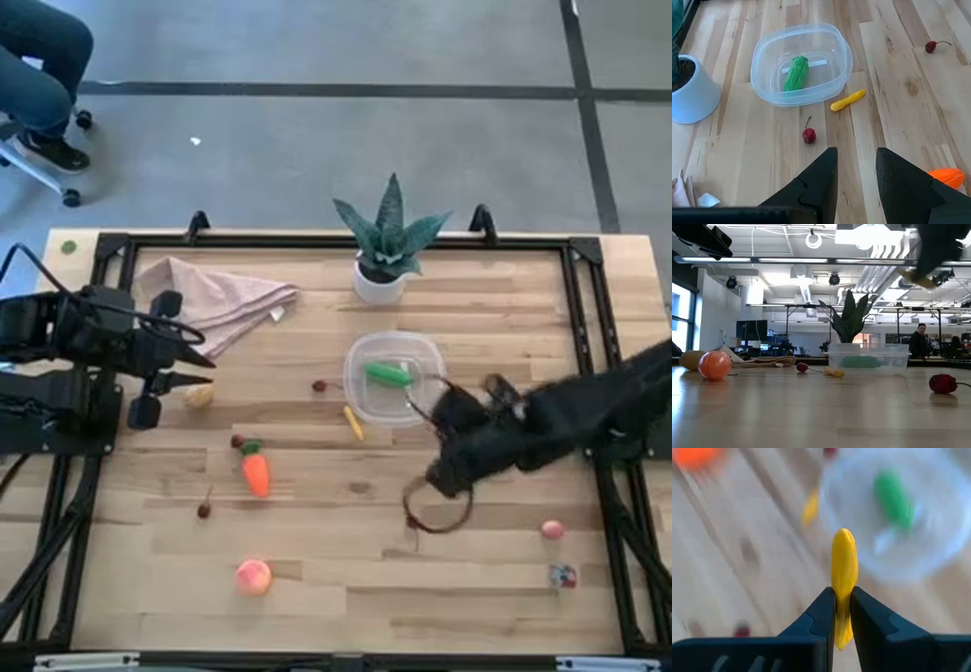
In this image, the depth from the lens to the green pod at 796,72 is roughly 0.441 m.
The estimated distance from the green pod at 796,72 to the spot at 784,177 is 0.190 m.
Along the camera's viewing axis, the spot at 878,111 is 0.388 m out.
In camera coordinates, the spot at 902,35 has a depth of 0.483 m.
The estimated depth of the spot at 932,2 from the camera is 0.530 m.
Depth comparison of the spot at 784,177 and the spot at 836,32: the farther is the spot at 836,32.
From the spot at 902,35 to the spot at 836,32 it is 0.135 m.
